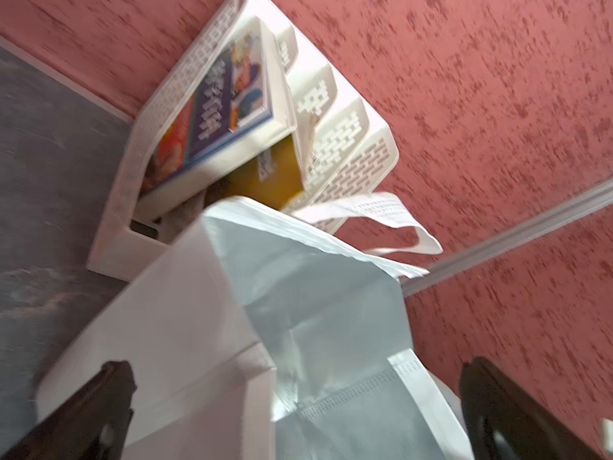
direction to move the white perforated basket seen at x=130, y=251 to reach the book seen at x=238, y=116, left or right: right
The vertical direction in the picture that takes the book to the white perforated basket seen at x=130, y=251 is down.
